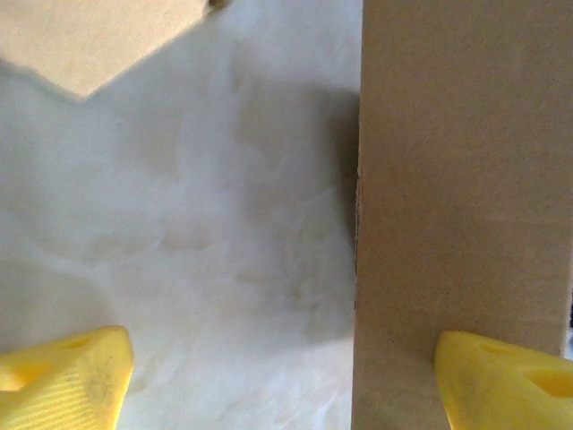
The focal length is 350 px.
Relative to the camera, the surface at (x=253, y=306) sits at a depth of 15 centimeters.
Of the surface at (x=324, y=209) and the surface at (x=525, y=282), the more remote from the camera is the surface at (x=324, y=209).
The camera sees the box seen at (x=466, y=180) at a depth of 8 centimeters.
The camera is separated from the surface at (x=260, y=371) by 15 centimeters.
